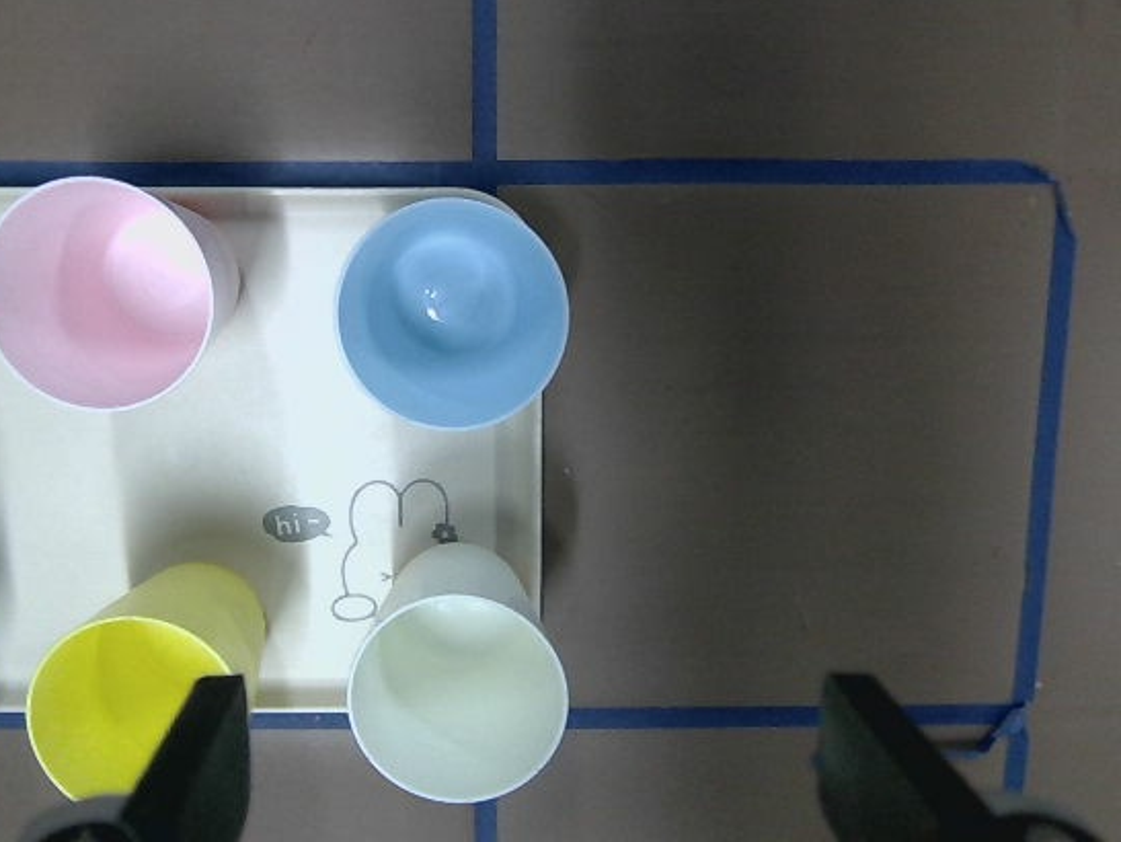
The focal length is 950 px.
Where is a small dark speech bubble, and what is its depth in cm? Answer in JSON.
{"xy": [292, 524], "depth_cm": 40.6}
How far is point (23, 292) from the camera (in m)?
0.328
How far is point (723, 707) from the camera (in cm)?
42.2
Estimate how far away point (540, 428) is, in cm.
39.9
